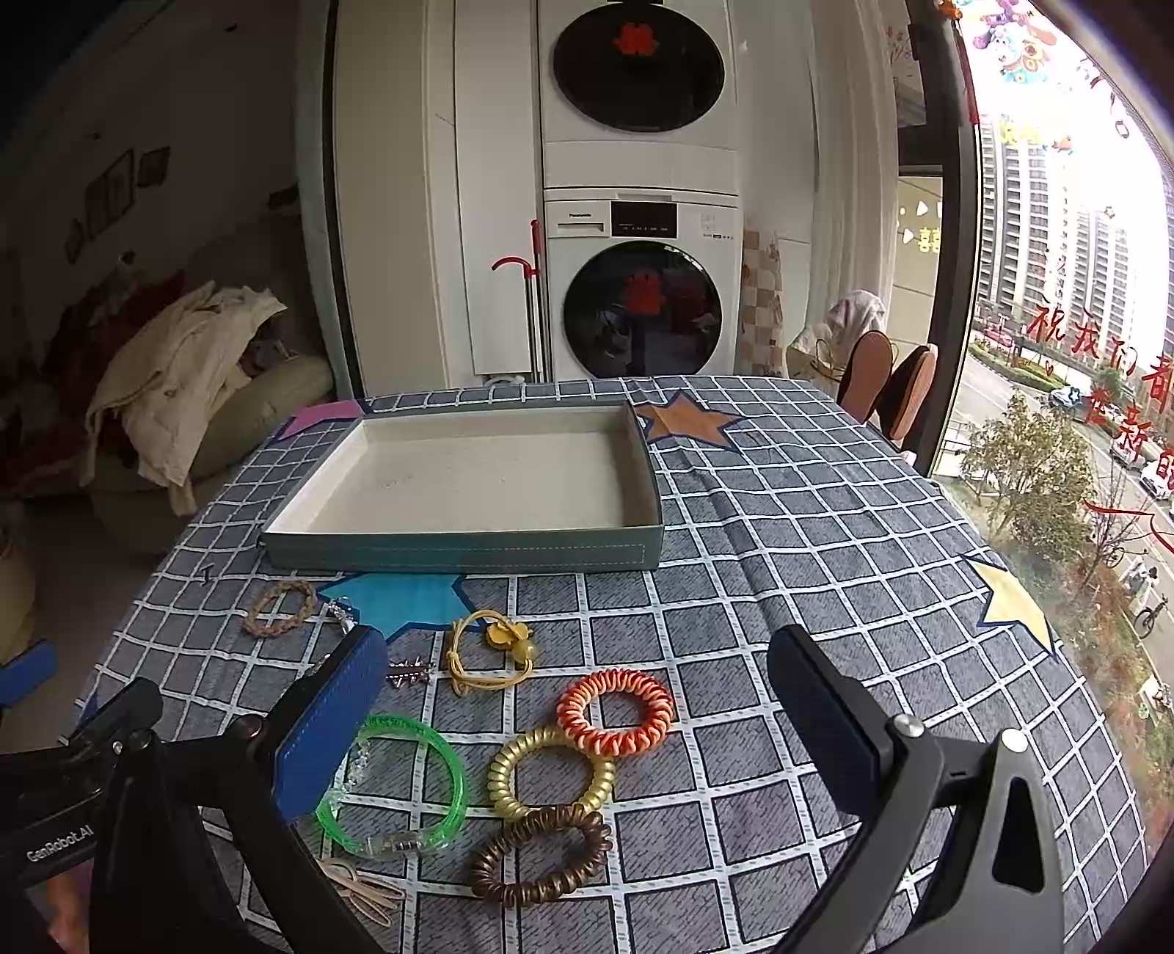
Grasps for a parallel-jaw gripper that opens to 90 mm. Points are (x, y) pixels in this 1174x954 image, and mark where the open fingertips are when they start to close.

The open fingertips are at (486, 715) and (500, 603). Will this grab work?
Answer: Yes

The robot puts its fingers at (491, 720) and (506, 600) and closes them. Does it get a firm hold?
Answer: Yes

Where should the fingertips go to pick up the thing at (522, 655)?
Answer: [[457, 718], [519, 600]]

